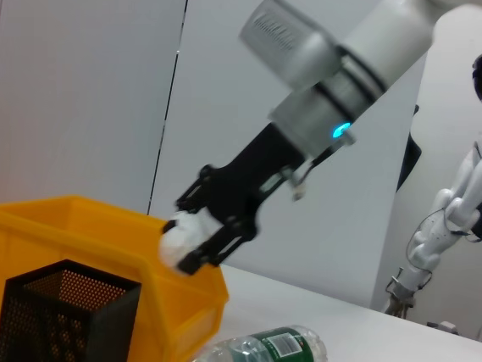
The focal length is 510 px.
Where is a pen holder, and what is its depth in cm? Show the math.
Location: (68, 320)
Edge pixels: (1, 310), (136, 310)
Size in pixels = 136 - 1 = 135 px
True size: about 9.5 cm
Distance from the camera = focal length * true size / size in pixels = 510 * 9.5 / 135 = 35.9 cm
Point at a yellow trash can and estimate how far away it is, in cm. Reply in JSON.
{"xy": [93, 244], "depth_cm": 44.1}
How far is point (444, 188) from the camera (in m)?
2.332
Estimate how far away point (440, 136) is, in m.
2.334
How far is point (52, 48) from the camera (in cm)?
61.5
